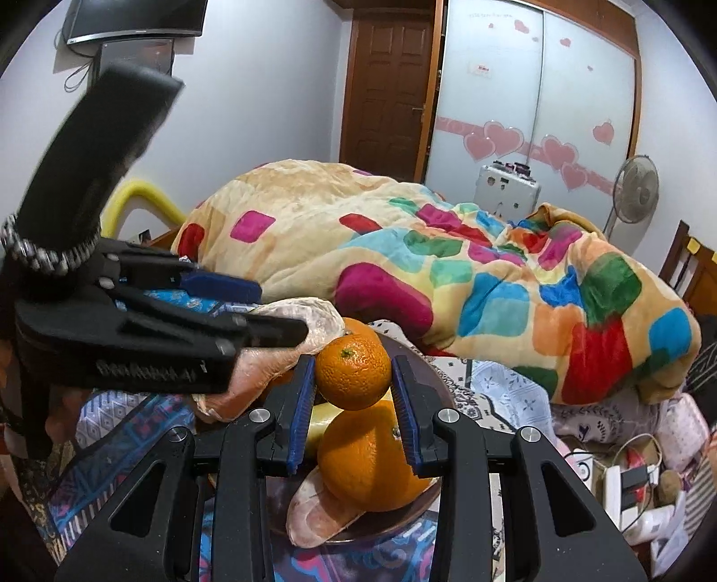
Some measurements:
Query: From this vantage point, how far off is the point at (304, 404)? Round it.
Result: 9cm
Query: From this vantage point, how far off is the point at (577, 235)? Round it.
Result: 51cm
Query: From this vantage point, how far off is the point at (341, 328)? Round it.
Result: 19cm
